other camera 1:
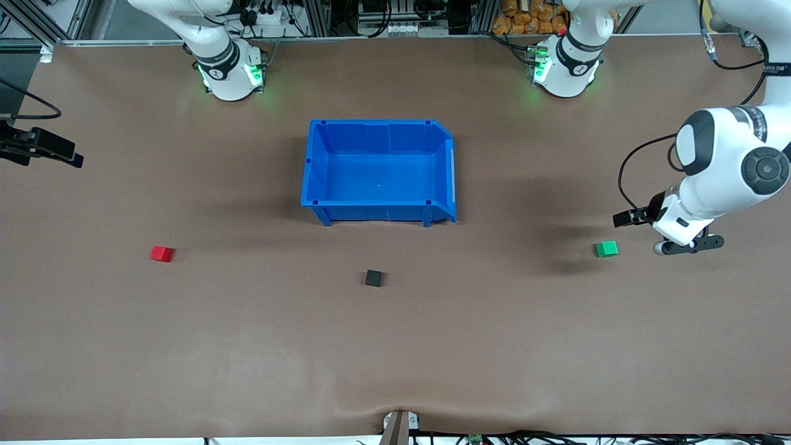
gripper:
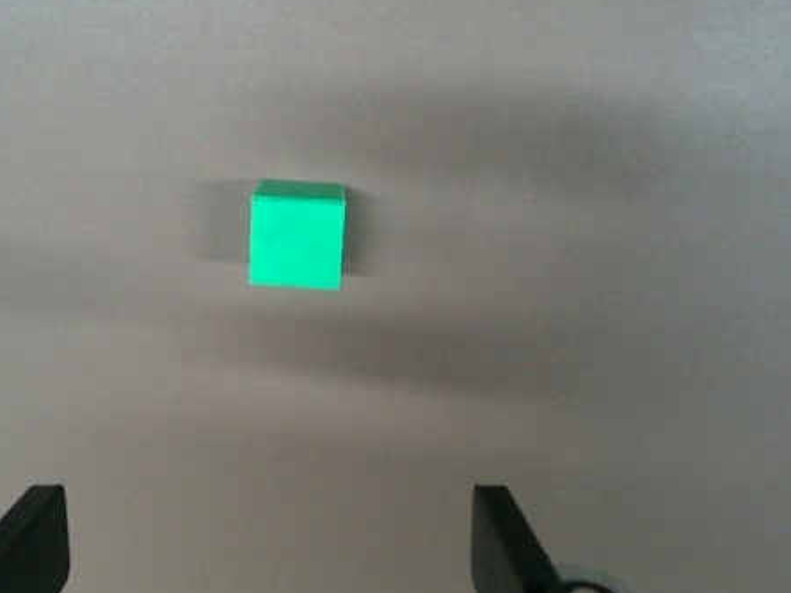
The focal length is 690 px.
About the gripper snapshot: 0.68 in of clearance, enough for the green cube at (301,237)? Nope
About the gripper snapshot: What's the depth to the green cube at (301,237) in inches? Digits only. 9.8
